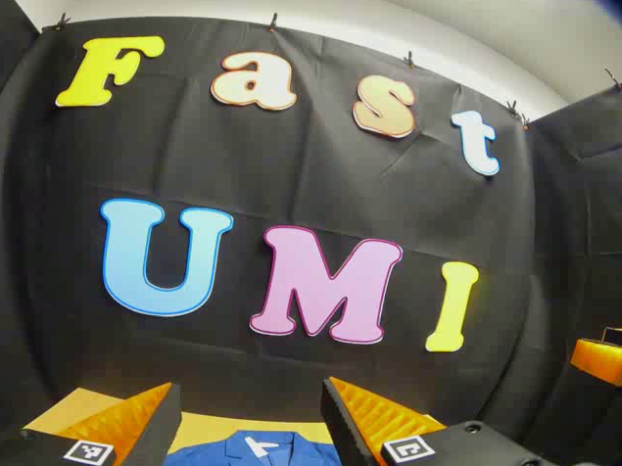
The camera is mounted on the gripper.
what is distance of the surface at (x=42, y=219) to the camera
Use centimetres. The surface at (x=42, y=219) sits about 63.0 centimetres away.
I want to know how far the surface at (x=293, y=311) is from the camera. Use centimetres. Close to 77.1 centimetres.
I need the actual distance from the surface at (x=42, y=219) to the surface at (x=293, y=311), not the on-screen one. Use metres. About 0.758 metres.
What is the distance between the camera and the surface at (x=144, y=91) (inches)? Close to 28.9 inches.
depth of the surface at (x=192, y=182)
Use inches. Somewhere near 29.3 inches.
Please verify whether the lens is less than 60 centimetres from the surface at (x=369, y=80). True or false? False.
